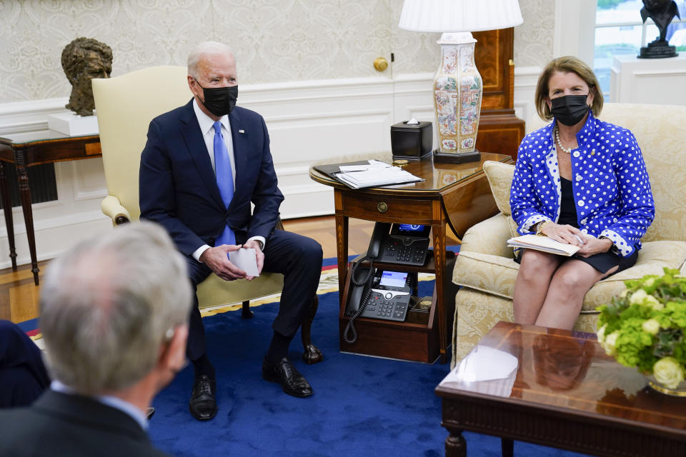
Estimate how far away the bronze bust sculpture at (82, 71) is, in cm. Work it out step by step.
Edges: (89, 38), (81, 116)
True size ≈ 40.2 cm
Size in pixels = √((89 - 81)² + (116 - 38)²) = 78 px
Focal length ≈ 740 px
Distance from the camera = focal length × true size / size in pixels = 740 × 40.2 / 78 = 381.4 cm
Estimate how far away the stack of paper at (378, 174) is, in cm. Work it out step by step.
Edges: (333, 174), (422, 180)
True size ≈ 34.2 cm
Size in pixels = √((422 - 333)² + (180 - 174)²) = 89 px
Distance from the camera = focal length × true size / size in pixels = 740 × 34.2 / 89 = 284.4 cm
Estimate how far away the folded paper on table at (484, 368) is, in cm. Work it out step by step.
Edges: (442, 380), (510, 394)
True size ≈ 17.3 cm
Size in pixels = √((510 - 442)² + (394 - 380)²) = 69 px
Distance from the camera = focal length × true size / size in pixels = 740 × 17.3 / 69 = 185.5 cm
